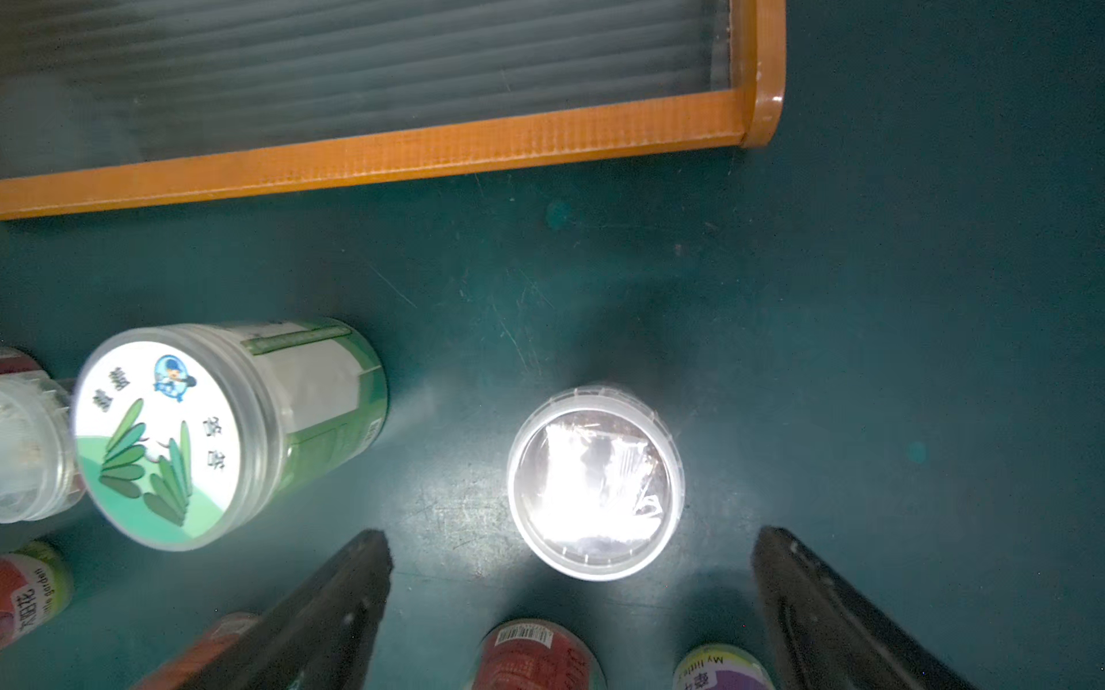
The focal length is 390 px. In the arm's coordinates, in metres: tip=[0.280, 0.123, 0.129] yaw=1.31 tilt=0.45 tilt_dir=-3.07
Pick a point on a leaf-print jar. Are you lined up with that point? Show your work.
Leaf-print jar: at (216, 415)
Going straight down, the gripper lands at: (592, 460)
Error right in the picture ~ -0.141 m
Error up in the picture ~ 0.018 m
Picture right, in the arm's axes = (cos(yaw), sin(yaw)) = (cos(1.31), sin(1.31)) = (0.258, 0.966)
Picture up, in the arm's axes = (-sin(yaw), cos(yaw)) = (-0.966, 0.258)
Move = error right * picture right + error up * picture up = -0.141 * (0.258, 0.966) + 0.018 * (-0.966, 0.258) = (-0.054, -0.132) m
Goal = tip + move = (0.280, 0.123) + (-0.054, -0.132) = (0.226, -0.009) m
Distance to move = sqrt((-0.054)**2 + (-0.132)**2) = 0.143 m
Lined up (within 0.02 m)? 0.143 >= 0.02, so no
